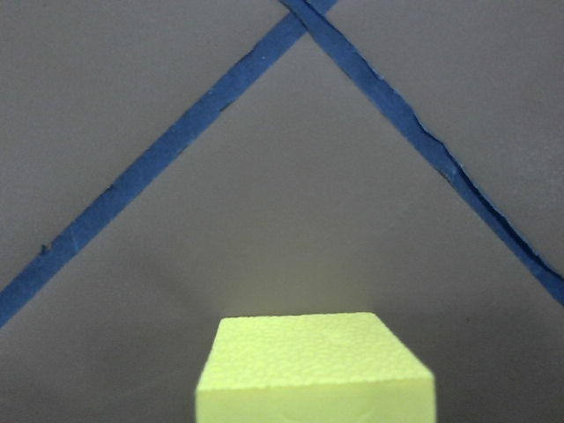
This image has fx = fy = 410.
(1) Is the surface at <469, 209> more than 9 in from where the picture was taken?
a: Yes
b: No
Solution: b
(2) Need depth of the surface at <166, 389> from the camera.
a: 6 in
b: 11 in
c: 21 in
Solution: a
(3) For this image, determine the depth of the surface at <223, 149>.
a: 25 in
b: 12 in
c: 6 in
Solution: c
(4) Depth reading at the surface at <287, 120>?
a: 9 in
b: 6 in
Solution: b
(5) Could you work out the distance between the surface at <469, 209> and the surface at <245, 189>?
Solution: 3 in.
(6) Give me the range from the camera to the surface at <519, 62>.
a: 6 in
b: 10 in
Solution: a
